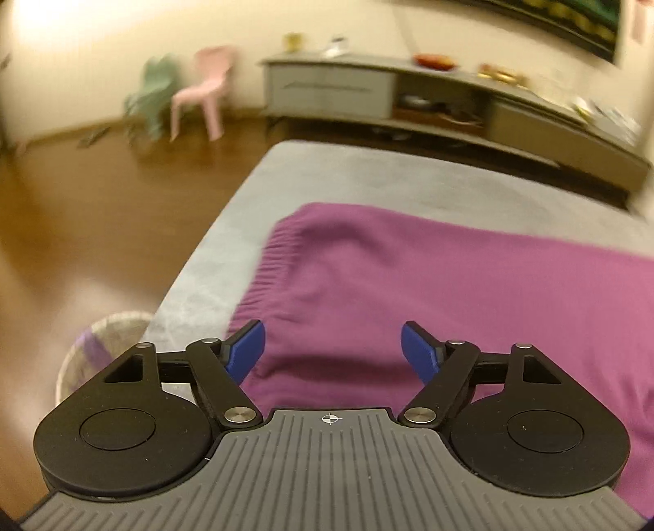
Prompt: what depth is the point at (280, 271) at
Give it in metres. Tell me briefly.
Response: About 0.249 m.

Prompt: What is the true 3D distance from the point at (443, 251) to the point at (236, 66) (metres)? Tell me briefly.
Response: Around 1.913 m, point to point.

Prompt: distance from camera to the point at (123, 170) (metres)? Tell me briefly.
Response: Approximately 1.373 m.

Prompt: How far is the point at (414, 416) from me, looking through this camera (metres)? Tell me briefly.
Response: Maybe 0.062 m.

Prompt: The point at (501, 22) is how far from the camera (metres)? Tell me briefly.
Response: 1.101 m from the camera.

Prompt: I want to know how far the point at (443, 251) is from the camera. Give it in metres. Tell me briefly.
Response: Somewhere near 0.282 m.

